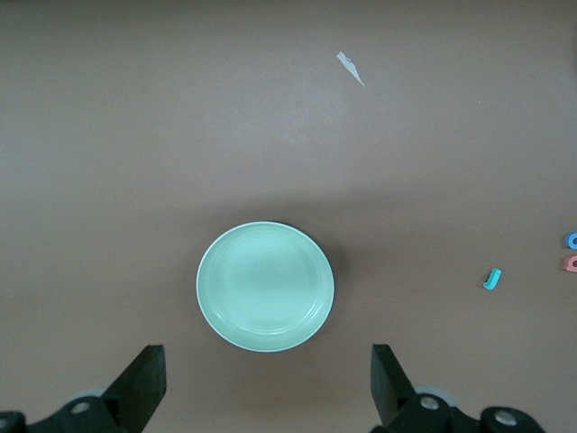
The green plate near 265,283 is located 36 centimeters from the end effector's fingertips.
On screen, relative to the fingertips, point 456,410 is lower.
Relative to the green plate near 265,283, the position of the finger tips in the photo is lower.
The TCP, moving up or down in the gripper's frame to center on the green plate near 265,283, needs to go 6 centimeters down.
